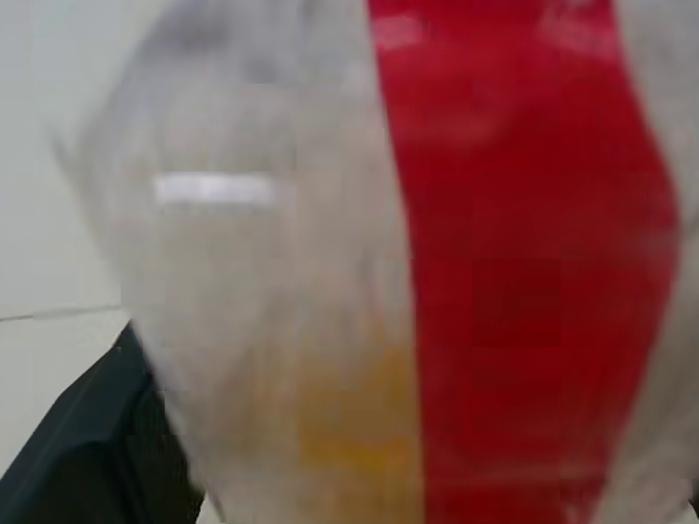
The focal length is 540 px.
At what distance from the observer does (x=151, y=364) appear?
2.80 inches

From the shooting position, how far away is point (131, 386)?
0.068m

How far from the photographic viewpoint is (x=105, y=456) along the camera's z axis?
63 millimetres

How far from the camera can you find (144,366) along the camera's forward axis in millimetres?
70
